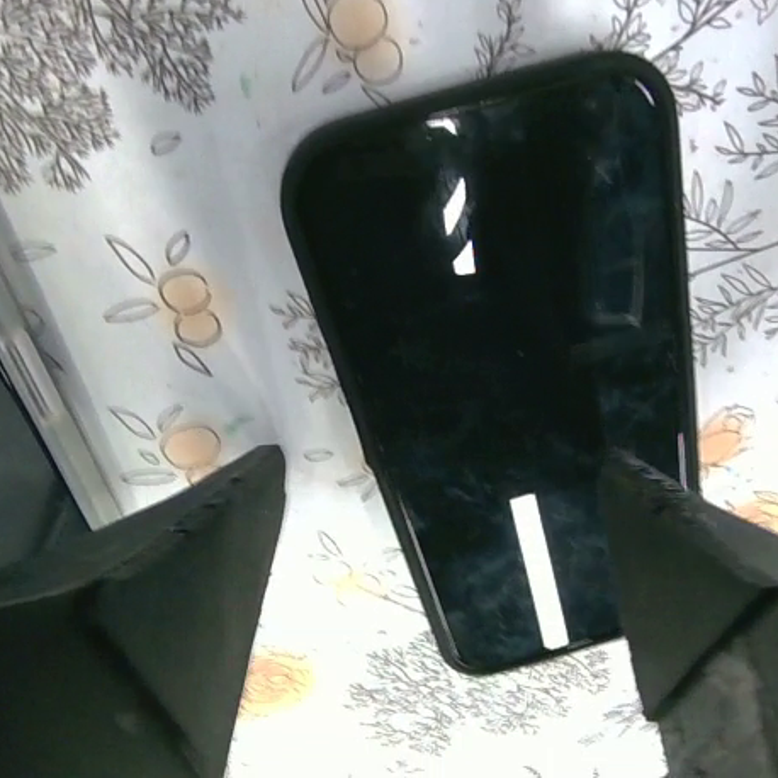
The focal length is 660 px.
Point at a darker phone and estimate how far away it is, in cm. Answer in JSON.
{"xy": [484, 230], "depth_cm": 12.9}
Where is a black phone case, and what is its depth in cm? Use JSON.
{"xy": [590, 63], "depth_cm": 12.2}
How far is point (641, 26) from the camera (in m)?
0.125
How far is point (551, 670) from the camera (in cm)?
20.9
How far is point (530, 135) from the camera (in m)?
0.123
